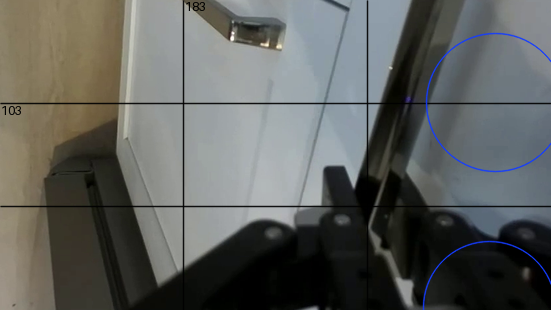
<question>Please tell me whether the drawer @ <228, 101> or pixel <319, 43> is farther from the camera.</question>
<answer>drawer @ <228, 101></answer>
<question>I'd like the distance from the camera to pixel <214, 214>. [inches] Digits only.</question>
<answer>15.8</answer>
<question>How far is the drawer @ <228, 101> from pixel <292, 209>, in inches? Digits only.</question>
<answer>4.8</answer>
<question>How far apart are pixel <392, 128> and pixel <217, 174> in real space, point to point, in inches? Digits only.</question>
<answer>10.1</answer>
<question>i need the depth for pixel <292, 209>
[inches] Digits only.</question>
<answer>10.7</answer>
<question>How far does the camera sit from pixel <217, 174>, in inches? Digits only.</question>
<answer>15.4</answer>
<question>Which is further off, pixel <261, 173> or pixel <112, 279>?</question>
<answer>pixel <112, 279></answer>
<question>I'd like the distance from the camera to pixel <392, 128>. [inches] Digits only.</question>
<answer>5.8</answer>
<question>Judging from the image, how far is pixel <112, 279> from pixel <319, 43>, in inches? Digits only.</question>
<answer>20.3</answer>
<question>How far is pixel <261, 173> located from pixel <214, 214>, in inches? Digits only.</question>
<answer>4.1</answer>
